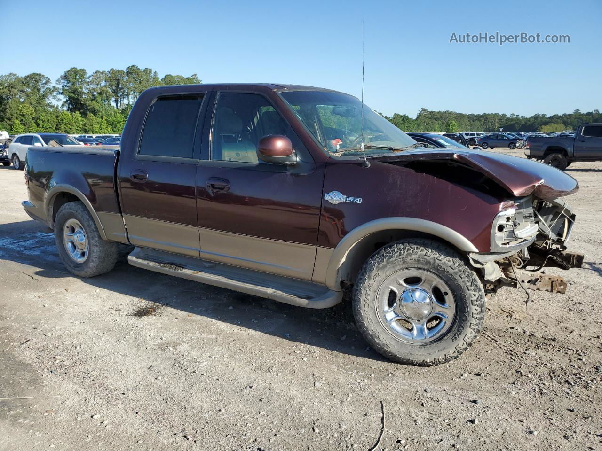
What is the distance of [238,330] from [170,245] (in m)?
1.15

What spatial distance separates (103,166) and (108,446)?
10.5 feet

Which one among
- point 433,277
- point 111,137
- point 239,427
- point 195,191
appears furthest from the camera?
point 111,137

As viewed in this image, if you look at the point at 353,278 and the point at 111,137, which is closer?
the point at 353,278

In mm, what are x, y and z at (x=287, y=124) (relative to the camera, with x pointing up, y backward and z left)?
(833, -3875, 114)

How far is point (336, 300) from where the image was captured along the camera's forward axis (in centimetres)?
367

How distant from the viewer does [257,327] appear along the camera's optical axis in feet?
13.6

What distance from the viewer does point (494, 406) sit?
2932 mm

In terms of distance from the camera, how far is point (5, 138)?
1227 inches

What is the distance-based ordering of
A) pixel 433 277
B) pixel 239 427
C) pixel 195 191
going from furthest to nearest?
pixel 195 191
pixel 433 277
pixel 239 427

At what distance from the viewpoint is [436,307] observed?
132 inches

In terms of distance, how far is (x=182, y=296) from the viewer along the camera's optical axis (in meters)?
4.92

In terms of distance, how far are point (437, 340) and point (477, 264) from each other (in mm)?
616

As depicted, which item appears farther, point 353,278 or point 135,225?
point 135,225

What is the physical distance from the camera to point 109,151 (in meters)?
5.05

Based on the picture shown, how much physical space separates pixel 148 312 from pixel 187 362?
45.3 inches

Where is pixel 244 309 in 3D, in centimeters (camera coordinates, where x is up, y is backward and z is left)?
(-81, -455, 55)

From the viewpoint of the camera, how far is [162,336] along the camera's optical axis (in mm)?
3984

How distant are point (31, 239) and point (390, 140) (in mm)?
6050

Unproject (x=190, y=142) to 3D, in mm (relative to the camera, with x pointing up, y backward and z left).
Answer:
(782, -4418, 1038)

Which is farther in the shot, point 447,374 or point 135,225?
point 135,225

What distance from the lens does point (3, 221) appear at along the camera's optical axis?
890 centimetres

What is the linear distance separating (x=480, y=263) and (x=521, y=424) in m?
1.04
